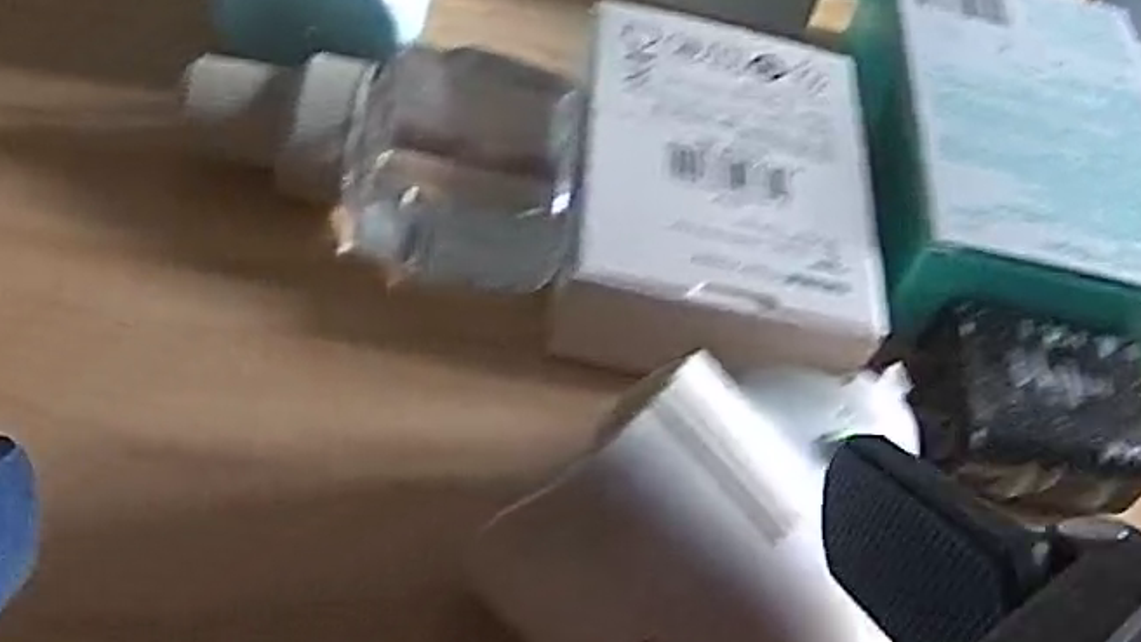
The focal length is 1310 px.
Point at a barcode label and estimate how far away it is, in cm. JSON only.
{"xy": [696, 164], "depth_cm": 21.3}
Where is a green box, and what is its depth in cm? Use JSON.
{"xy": [1025, 155], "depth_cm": 22.0}
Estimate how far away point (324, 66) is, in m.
0.218
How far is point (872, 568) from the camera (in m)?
0.119
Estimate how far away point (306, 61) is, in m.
0.219
